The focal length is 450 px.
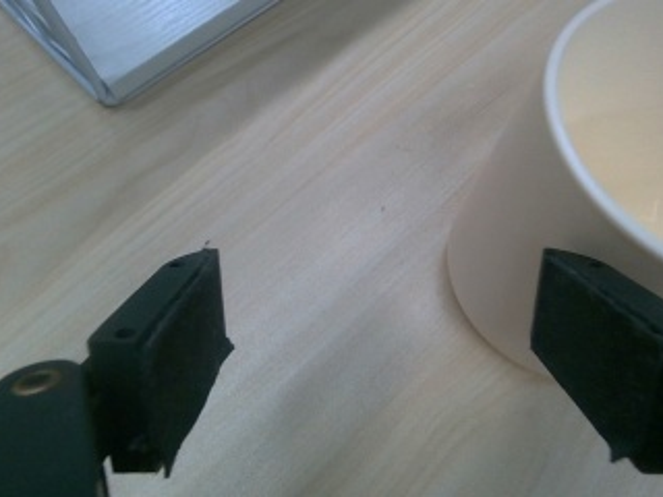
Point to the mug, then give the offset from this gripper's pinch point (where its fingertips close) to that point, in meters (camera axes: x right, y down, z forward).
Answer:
(639, 154), offset (0.096, -0.040, 0.040)

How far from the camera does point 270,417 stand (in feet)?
0.514

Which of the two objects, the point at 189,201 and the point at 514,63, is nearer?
the point at 189,201

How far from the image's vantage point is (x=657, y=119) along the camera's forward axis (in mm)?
142

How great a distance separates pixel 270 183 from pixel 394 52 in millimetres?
96

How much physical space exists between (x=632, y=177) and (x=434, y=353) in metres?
0.096

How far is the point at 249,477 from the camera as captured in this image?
0.149m

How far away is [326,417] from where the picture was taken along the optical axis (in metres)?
0.157

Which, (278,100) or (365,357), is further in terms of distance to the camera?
(278,100)

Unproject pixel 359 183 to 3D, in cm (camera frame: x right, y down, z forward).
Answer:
(1.2, -2.8, 19.5)

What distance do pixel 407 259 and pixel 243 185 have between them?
0.250ft

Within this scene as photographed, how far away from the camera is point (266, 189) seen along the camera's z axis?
0.193 m

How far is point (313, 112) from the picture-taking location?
0.687ft

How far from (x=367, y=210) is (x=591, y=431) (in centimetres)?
11.5

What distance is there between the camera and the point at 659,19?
11.5cm

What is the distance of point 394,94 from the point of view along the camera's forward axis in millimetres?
214

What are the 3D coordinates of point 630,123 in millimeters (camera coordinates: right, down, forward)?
(98, -41, 146)

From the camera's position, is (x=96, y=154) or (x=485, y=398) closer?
(x=485, y=398)
